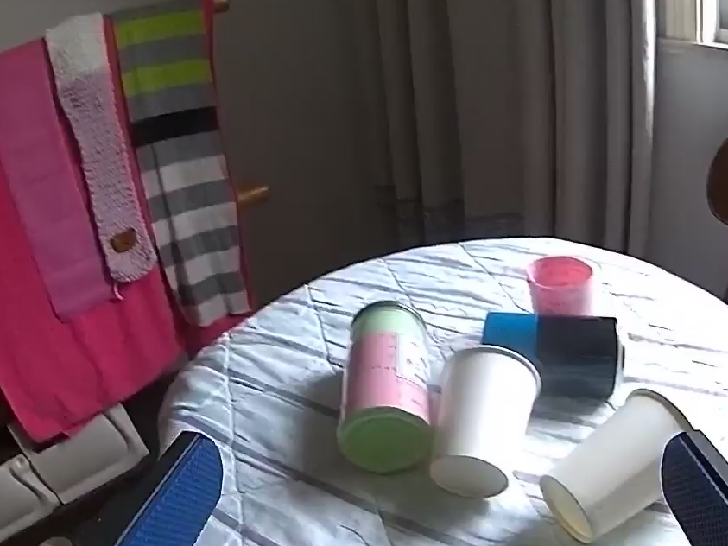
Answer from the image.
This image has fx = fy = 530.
Prompt: I want to know how far the white paper cup at pixel 490,385 is from the camera. Report lengths in inches. Answer in a sentence.
Response: The depth is 13.7 inches.

Prompt: need width of the white paper cup at pixel 490,385
Report lengths in inches. Answer in a sentence.
Response: That'd be about 2.3 inches.

Prompt: how long is the white paper cup at pixel 490,385 actually, not in the image
Report lengths in inches. Tell me briefly.
Response: Estimated 4.1 inches.

Prompt: What's the depth to the pink cup at pixel 562,280 (inches)? Tell me briefly.
Response: Around 18.5 inches.

